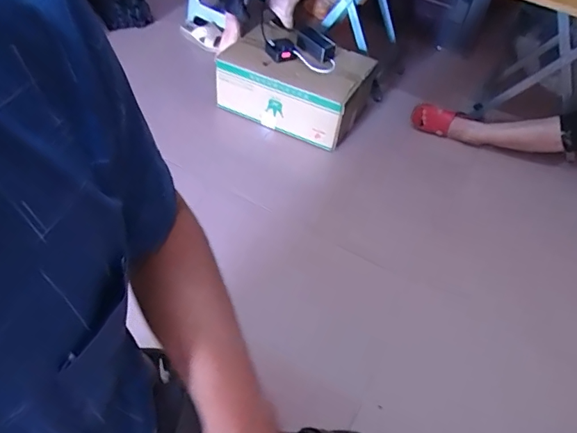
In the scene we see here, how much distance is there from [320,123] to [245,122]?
293 millimetres

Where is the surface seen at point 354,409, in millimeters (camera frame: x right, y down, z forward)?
(151, 444, 1071)

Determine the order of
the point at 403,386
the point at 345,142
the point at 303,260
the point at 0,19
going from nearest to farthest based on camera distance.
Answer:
the point at 0,19 < the point at 403,386 < the point at 303,260 < the point at 345,142

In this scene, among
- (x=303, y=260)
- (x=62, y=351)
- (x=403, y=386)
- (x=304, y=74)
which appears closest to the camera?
(x=62, y=351)

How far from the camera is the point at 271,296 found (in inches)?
49.03

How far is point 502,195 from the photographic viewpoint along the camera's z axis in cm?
139.4

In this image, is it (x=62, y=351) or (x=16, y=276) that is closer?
(x=16, y=276)

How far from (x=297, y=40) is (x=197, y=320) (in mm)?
1212

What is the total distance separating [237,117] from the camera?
1.528 meters

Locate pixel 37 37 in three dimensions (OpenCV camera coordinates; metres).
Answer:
(-0.119, -0.085, 0.220)

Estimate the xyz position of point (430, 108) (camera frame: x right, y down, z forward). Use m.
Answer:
(0.453, -0.342, 1.484)

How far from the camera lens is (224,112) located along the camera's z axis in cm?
152.6

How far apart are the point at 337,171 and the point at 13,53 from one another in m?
1.364

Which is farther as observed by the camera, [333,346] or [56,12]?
[333,346]

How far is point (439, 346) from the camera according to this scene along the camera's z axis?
113.5 centimetres

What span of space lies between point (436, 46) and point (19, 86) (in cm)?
200.7

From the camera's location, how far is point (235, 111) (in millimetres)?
1493

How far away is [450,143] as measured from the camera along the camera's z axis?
1.529 metres

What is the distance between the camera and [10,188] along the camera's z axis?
21.0cm

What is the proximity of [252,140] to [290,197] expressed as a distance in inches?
9.04

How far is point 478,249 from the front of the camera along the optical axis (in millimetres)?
1345

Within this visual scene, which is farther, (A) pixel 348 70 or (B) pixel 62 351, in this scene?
(A) pixel 348 70

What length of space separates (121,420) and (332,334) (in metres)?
0.891
